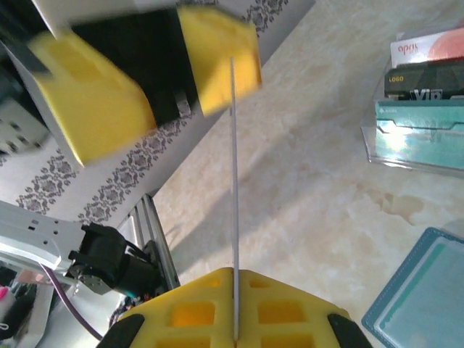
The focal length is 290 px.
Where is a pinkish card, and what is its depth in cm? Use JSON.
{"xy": [428, 47], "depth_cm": 27.2}
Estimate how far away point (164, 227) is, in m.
0.600
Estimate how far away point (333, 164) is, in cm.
37.2
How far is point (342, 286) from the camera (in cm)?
27.5
